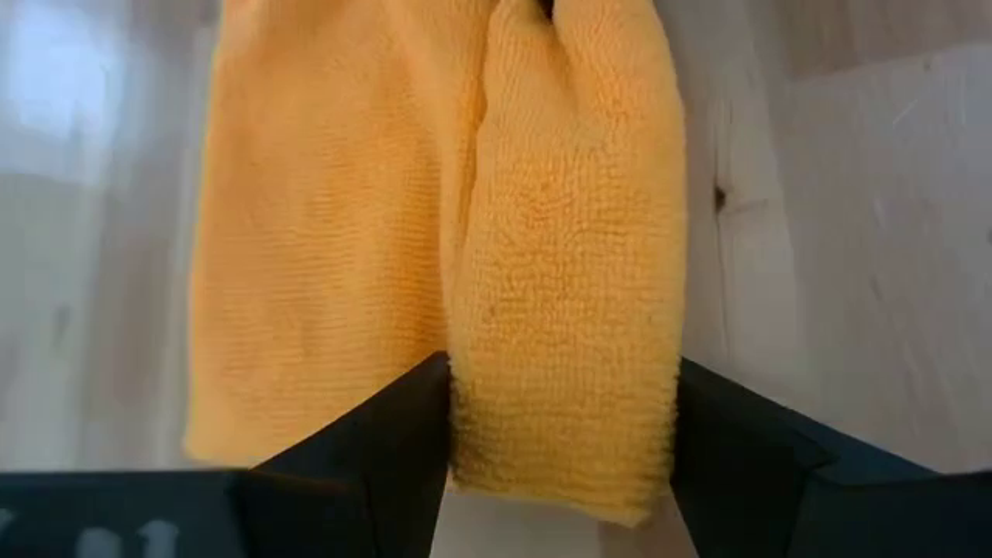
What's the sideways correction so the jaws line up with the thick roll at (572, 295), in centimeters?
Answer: Right 0.3 centimeters.
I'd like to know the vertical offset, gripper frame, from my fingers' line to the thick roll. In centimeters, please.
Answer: Up 2.2 centimeters.
